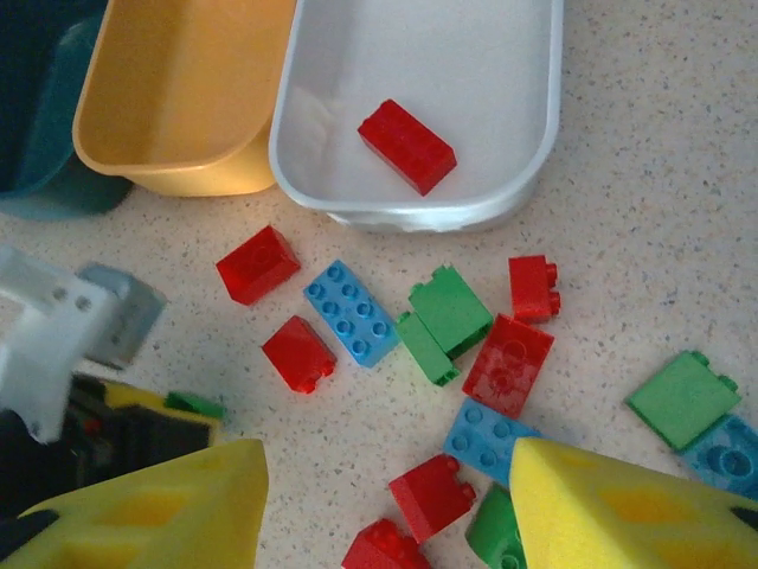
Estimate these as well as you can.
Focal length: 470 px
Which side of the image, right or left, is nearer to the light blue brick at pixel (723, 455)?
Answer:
right
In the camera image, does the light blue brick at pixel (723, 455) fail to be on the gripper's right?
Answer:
no
